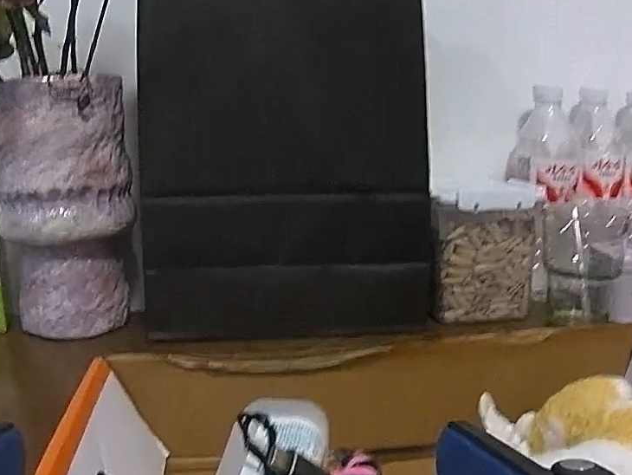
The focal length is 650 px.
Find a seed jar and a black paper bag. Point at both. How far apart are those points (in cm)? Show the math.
Seed jar: pixel (483, 258), depth ≈ 56.4 cm
Black paper bag: pixel (281, 155), depth ≈ 55.2 cm
Offset across the image ≈ 20.8 cm
Depth offset = 56.4 - 55.2 = 1.2 cm
Distance = sqrt(offset across the image^2 + depth offset^2) = sqrt(20.8^2 + 1.2^2) = 20.8 cm
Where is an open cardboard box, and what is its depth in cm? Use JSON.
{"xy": [143, 371], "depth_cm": 34.6}
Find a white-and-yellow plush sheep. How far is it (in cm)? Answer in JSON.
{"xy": [609, 432], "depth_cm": 24.0}
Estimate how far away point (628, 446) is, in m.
0.226
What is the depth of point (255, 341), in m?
0.572
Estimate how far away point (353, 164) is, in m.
0.548
